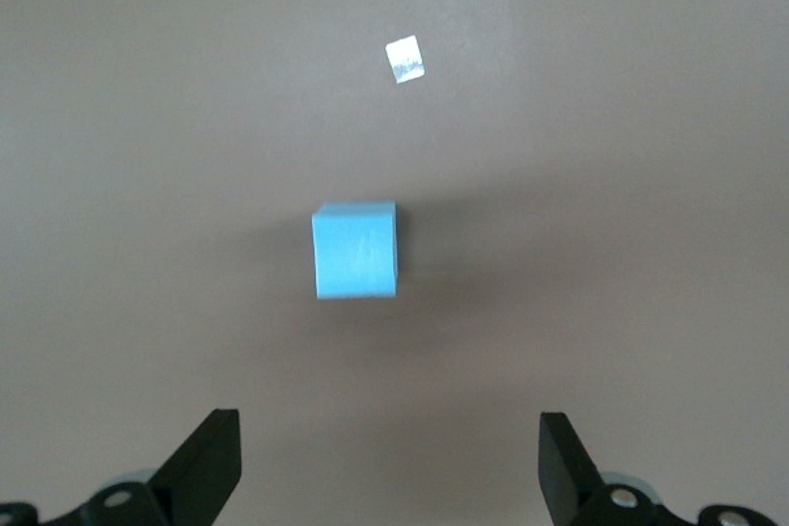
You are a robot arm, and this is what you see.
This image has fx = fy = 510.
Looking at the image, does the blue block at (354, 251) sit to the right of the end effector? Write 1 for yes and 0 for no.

0

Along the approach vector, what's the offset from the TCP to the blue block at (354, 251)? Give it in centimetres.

Still 22.2 centimetres.

